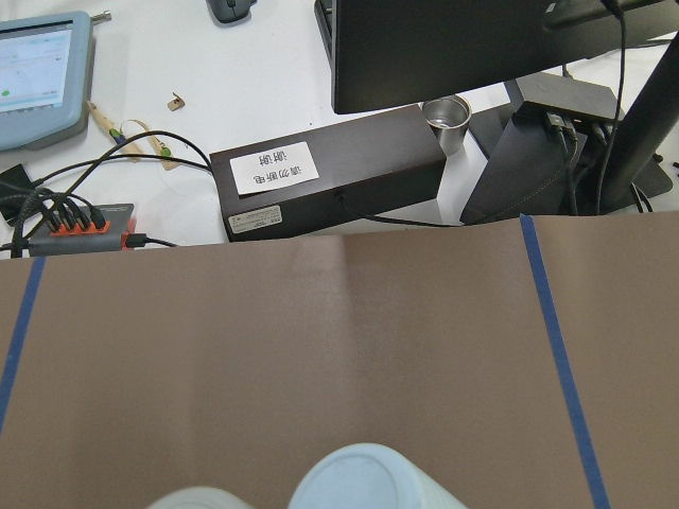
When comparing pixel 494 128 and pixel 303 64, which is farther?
pixel 303 64

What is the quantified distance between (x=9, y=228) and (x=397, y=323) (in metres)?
0.444

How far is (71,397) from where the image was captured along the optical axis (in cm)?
34.6

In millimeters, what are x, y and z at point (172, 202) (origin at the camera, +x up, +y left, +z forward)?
(57, 189, 552)

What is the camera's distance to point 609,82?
0.623 meters

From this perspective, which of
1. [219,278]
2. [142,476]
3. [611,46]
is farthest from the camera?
[611,46]

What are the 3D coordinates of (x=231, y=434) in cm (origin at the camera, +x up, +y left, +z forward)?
(-12.3, 7.4, 33.3)

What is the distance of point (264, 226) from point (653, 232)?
1.136 feet

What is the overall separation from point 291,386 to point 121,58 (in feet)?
1.798

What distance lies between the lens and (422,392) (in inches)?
13.55

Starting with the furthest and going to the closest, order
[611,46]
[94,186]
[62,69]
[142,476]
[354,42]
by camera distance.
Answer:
1. [62,69]
2. [94,186]
3. [611,46]
4. [354,42]
5. [142,476]

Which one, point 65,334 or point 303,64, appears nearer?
point 65,334

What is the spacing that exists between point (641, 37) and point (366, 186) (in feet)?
0.975

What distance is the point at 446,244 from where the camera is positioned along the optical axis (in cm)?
40.1

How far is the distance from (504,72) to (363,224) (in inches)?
7.96

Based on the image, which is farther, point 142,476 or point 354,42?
point 354,42

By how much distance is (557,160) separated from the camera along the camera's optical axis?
52.3cm

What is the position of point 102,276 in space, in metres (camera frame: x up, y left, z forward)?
(-0.019, 0.190, 0.392)

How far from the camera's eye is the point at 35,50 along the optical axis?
63.3 cm

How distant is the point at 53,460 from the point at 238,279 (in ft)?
0.568

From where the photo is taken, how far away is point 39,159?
58.0 cm

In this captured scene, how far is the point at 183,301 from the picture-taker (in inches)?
14.96

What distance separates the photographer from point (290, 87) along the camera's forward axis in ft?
2.096
